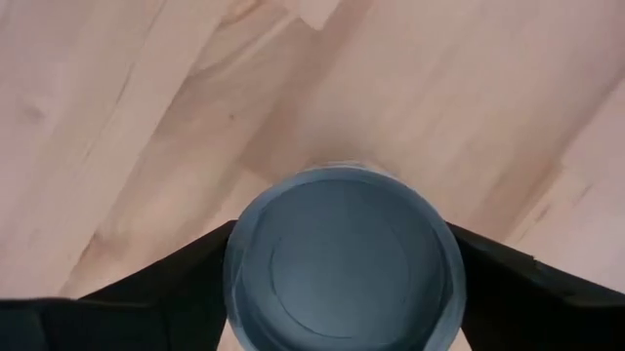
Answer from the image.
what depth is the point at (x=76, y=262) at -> ~0.176 m
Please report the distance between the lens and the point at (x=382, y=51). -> ~0.157 m
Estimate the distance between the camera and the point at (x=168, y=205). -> ~0.170 m
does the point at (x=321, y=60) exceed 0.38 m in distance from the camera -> no
